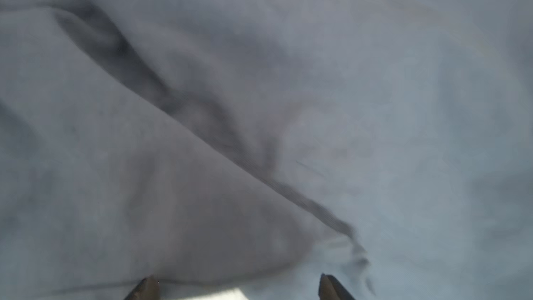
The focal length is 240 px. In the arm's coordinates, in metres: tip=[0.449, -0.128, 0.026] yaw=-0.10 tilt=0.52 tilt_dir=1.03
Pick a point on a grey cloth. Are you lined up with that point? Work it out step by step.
Grey cloth: at (167, 95)
Going straight down, the gripper lands at: (229, 274)
Error right in the image ≈ -0.026 m
Error up in the image ≈ 0.074 m
Image right, in the arm's axes = (cos(yaw), sin(yaw)) = (cos(-0.10), sin(-0.10)) = (0.995, -0.100)
Image up, in the arm's axes = (-sin(yaw), cos(yaw)) = (0.100, 0.995)
Move = error right × image right + error up × image up = -0.026 × (0.995, -0.100) + 0.074 × (0.100, 0.995) = (-0.018, 0.076) m
New position = tip + move = (0.449, -0.128) + (-0.018, 0.076) = (0.431, -0.052) m
Length of the move = √((-0.018)² + 0.076²) = 0.078 m
Lined up (within 0.02 m)? 0.078 ≥ 0.02, so no
